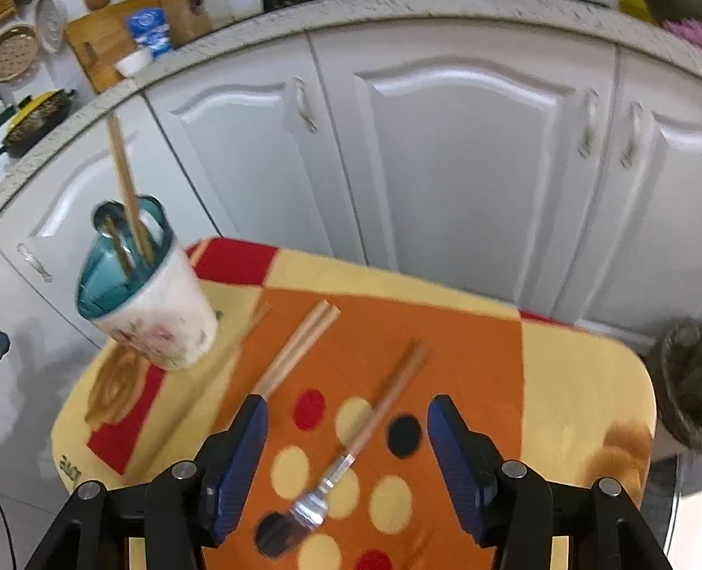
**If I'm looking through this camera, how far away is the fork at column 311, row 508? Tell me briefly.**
Approximately 8.2 inches.

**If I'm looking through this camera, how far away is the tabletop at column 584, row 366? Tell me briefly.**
Approximately 9.3 inches.

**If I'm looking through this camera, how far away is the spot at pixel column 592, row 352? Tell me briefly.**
Approximately 9.5 inches.

